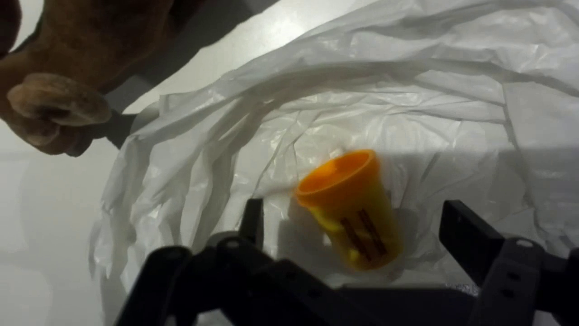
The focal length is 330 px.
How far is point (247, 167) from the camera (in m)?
0.22
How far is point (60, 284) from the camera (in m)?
0.27
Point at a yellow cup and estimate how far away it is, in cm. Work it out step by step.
Location: (357, 217)
Edge pixels: (329, 160), (375, 269)
Apparent size = √((375 - 329)² + (269 - 160)²) = 118 px
Physical size ≈ 6.6 cm
Distance from the camera = focal length · physical size / apparent size = 330 · 6.6 / 118 = 18.5 cm
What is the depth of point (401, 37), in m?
0.14
